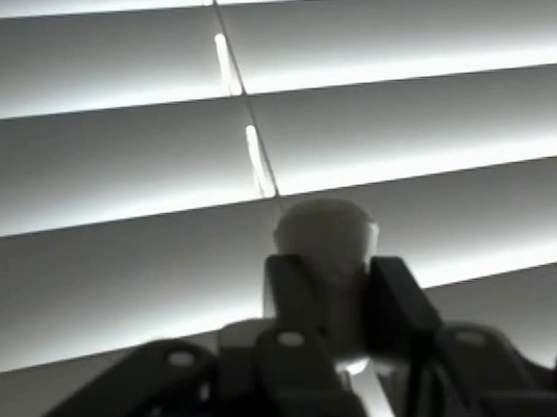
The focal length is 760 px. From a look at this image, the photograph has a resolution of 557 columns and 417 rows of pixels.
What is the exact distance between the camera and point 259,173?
282mm

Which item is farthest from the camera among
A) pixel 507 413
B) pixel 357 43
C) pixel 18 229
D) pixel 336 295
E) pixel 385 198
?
pixel 357 43

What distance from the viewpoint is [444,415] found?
120 mm

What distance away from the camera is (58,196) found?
0.829 feet

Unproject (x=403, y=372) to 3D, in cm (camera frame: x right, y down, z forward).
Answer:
(2.2, 3.0, 14.0)

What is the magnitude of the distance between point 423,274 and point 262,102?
0.288 feet

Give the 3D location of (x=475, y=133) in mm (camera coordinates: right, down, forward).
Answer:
(79, -30, 323)

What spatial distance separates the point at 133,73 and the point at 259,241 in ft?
0.26

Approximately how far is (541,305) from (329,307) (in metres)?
0.16

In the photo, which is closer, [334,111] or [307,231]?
[307,231]

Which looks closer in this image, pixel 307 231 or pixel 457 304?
pixel 307 231

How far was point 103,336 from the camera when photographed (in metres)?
0.24

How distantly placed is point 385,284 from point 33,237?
0.14 meters

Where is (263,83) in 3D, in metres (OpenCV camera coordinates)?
(-0.006, -0.049, 0.300)

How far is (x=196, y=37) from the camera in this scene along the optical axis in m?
0.30

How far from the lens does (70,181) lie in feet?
0.84

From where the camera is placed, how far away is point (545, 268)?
0.30m

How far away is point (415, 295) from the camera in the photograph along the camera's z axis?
14.9 cm

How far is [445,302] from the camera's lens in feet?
0.93

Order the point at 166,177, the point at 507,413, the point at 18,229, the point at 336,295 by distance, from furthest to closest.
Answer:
the point at 166,177
the point at 18,229
the point at 336,295
the point at 507,413

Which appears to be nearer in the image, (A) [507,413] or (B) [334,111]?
(A) [507,413]

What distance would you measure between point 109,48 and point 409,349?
0.628ft
